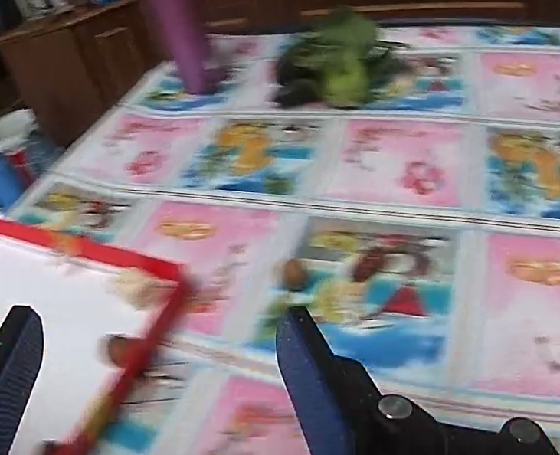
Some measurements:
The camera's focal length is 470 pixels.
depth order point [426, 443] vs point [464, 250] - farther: point [464, 250]
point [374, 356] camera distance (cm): 27.9
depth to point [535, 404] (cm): 23.1
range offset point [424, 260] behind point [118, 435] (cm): 6.9
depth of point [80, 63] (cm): 144.4
